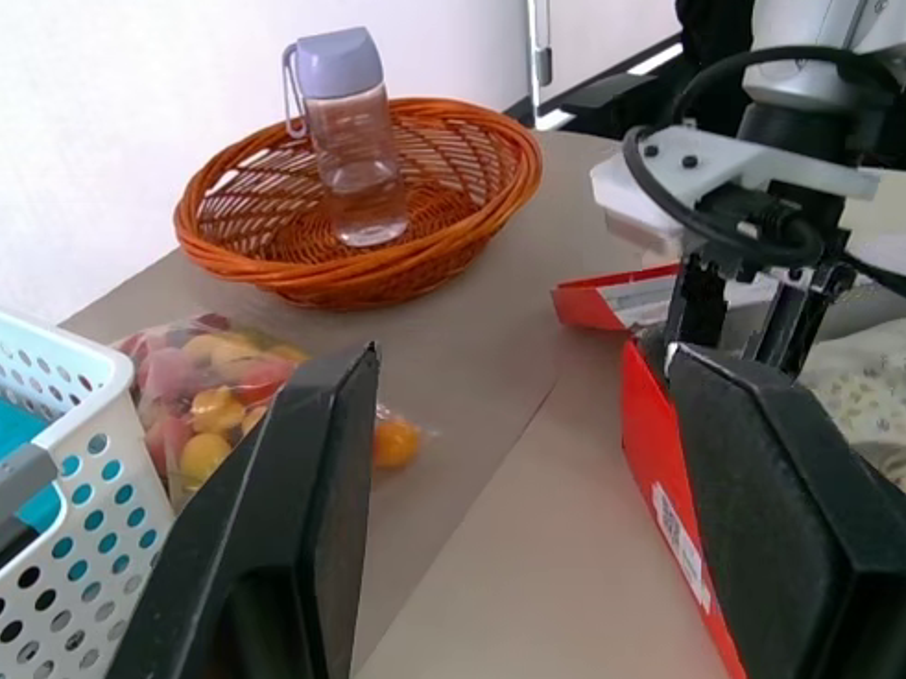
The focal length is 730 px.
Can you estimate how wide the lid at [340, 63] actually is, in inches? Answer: 1.9 in
